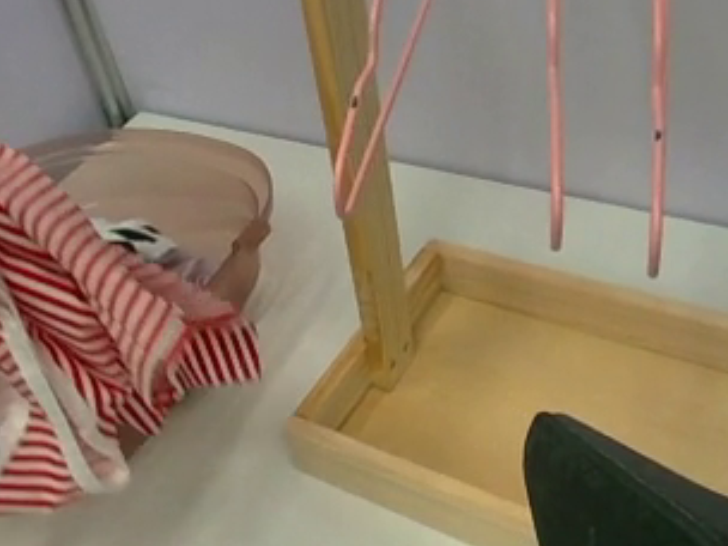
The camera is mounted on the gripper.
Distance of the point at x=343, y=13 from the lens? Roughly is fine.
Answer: 57 centimetres
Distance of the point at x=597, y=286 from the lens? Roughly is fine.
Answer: 78 centimetres
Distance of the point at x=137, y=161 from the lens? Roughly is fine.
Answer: 96 centimetres
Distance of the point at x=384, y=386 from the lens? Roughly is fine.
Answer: 78 centimetres
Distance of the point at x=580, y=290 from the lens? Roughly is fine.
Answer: 78 centimetres
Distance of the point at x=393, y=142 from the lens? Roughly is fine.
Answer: 102 centimetres
